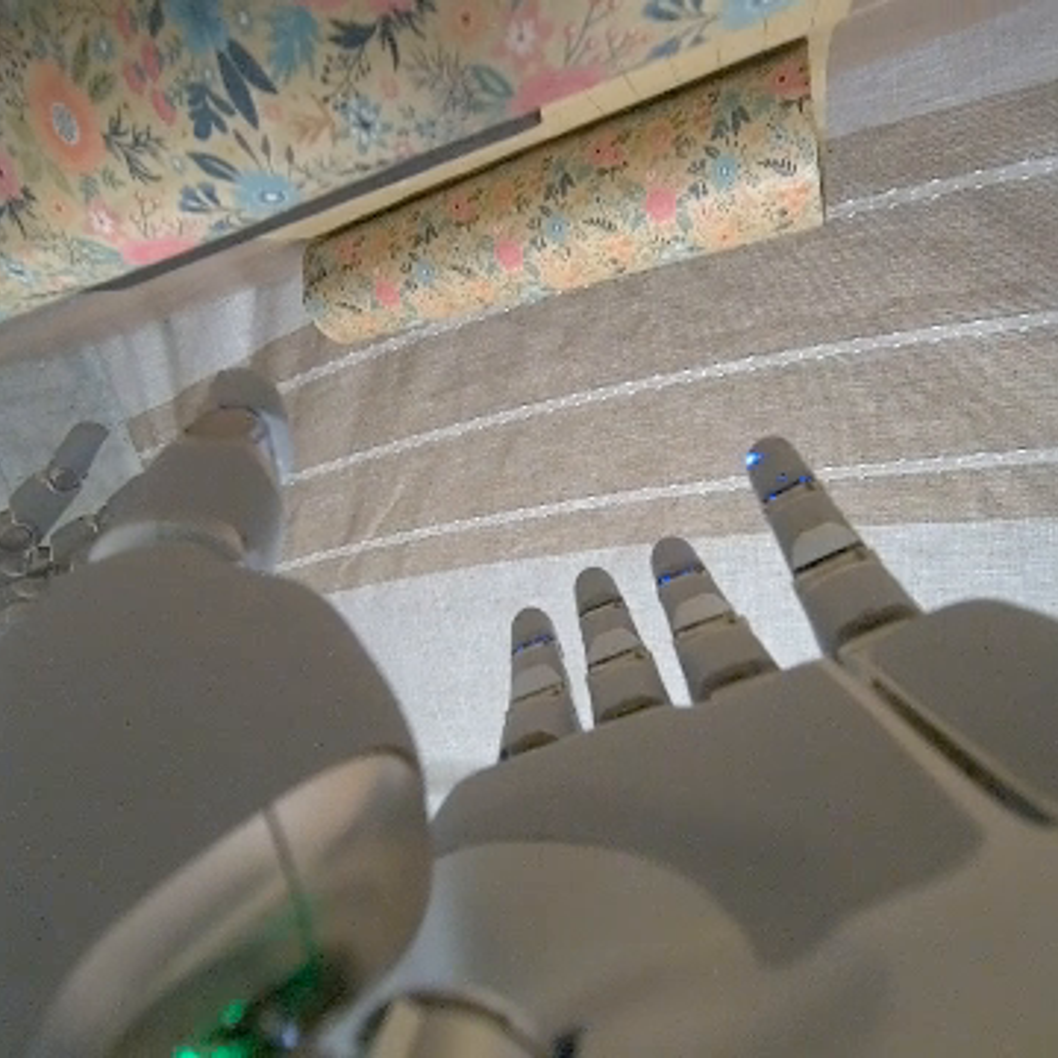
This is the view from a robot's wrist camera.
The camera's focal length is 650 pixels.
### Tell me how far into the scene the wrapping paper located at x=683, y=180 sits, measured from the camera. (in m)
0.449 m.

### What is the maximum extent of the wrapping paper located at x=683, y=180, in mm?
Around 428 mm, longest side.

